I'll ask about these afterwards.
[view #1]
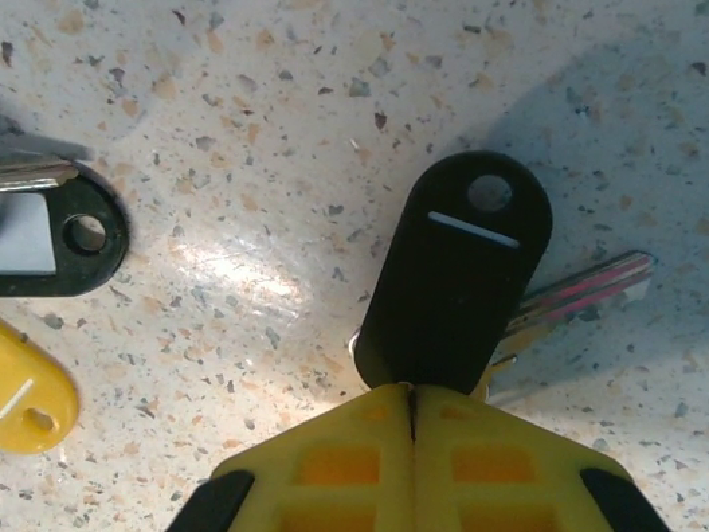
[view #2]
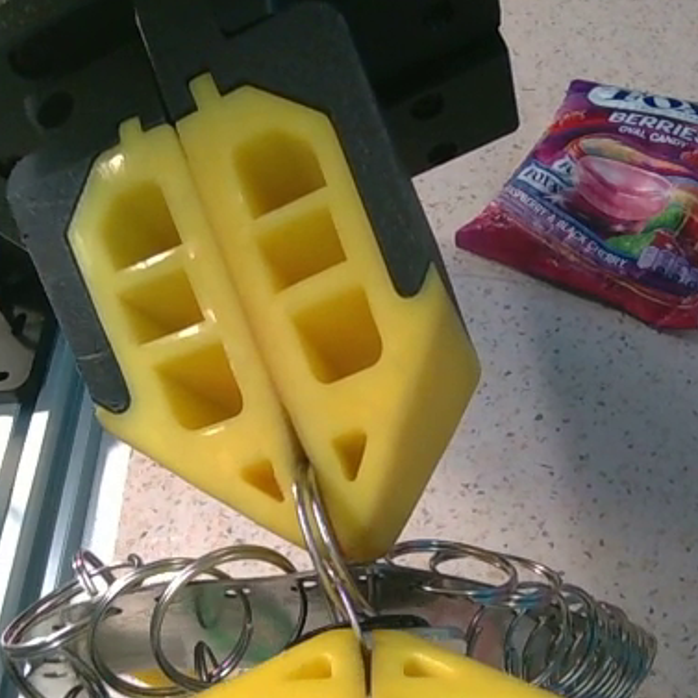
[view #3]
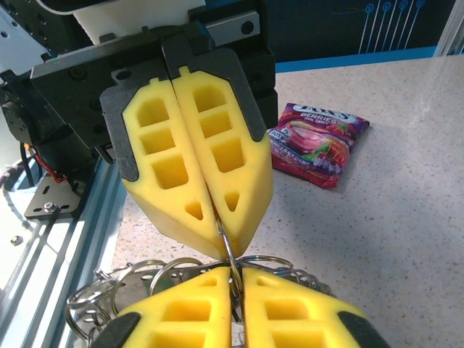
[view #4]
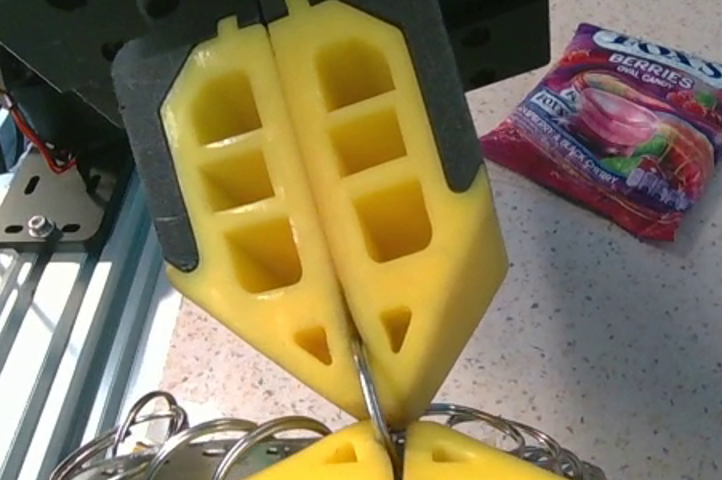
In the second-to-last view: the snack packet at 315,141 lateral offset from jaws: Right 0.110 metres
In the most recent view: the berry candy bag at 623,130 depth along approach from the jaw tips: 0.289 metres
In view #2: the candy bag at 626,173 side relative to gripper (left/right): Right
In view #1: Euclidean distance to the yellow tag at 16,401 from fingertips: 0.078 metres
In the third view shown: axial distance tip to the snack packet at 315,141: 0.300 metres
